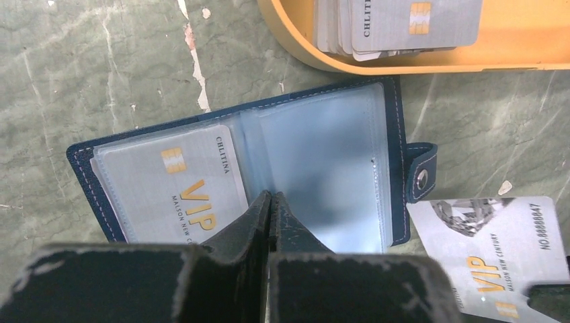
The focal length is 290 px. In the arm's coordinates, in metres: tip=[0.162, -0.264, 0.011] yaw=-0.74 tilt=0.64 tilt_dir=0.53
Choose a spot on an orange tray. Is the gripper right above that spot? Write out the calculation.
Orange tray: pixel (523, 42)
Going straight down, the gripper lands at: (270, 192)
Error right in the image ≈ 0.132 m
Error up in the image ≈ 0.079 m
Image right, in the arm's axes = (cos(yaw), sin(yaw)) = (cos(-0.74), sin(-0.74)) = (0.738, -0.674)
Image up, in the arm's axes = (-sin(yaw), cos(yaw)) = (0.674, 0.738)
Move = error right · image right + error up · image up = 0.132 · (0.738, -0.674) + 0.079 · (0.674, 0.738) = (0.151, -0.031) m
Target = tip + move = (0.162, -0.264) + (0.151, -0.031) = (0.313, -0.295) m
Length of the move = √(0.151² + (-0.031)²) = 0.154 m
Lined up (within 0.02 m)? 0.154 ≥ 0.02, so no
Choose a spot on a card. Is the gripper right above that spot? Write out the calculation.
Card: pixel (177, 195)
Going straight down, the gripper lands at: (270, 192)
Error right in the image ≈ -0.046 m
Error up in the image ≈ 0.005 m
Image right, in the arm's axes = (cos(yaw), sin(yaw)) = (cos(-0.74), sin(-0.74)) = (0.738, -0.674)
Image up, in the arm's axes = (-sin(yaw), cos(yaw)) = (0.674, 0.738)
Move = error right · image right + error up · image up = -0.046 · (0.738, -0.674) + 0.005 · (0.674, 0.738) = (-0.031, 0.035) m
Target = tip + move = (0.162, -0.264) + (-0.031, 0.035) = (0.131, -0.229) m
Length of the move = √((-0.031)² + 0.035²) = 0.047 m
Lined up (within 0.02 m)? 0.047 ≥ 0.02, so no
